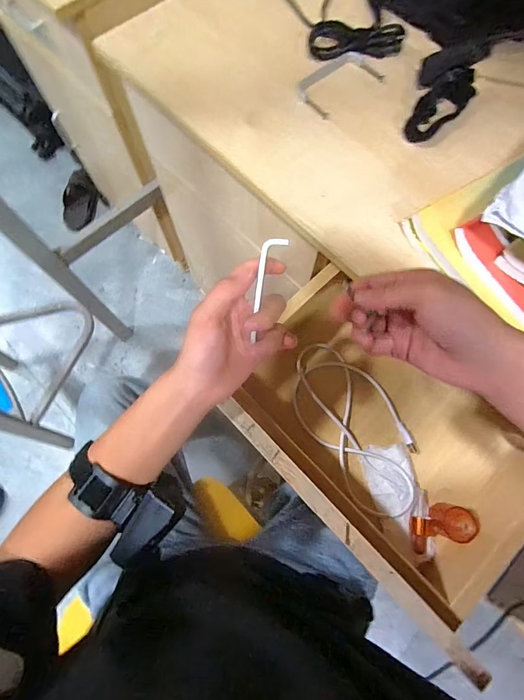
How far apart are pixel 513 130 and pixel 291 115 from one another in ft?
0.868

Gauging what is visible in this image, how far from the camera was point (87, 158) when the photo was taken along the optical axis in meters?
1.007

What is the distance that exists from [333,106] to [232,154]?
0.139m

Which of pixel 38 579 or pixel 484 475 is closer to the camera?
pixel 38 579

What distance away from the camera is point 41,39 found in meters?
0.657

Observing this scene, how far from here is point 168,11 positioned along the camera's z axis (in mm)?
489

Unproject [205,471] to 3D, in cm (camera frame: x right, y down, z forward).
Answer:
(-15.5, 33.5, 101.1)

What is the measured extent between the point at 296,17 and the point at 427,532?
0.674 m

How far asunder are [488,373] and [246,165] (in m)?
0.327

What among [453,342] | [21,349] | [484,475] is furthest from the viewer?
[21,349]

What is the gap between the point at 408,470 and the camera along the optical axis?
440 millimetres

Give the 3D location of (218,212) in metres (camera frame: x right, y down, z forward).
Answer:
(-0.074, -0.232, 0.615)

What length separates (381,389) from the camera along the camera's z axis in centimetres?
47.6

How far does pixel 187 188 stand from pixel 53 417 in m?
0.789

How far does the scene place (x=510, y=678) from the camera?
858 mm

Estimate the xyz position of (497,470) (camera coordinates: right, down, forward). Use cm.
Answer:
(29.2, 14.9, 45.3)

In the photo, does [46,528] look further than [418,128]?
No

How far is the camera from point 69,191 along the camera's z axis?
4.034 feet

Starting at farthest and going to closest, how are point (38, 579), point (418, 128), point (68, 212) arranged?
point (68, 212), point (418, 128), point (38, 579)

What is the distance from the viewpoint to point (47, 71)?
78.8cm

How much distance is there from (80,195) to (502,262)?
1308mm

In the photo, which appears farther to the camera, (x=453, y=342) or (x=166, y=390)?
(x=166, y=390)

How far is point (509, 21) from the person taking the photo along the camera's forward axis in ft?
1.612
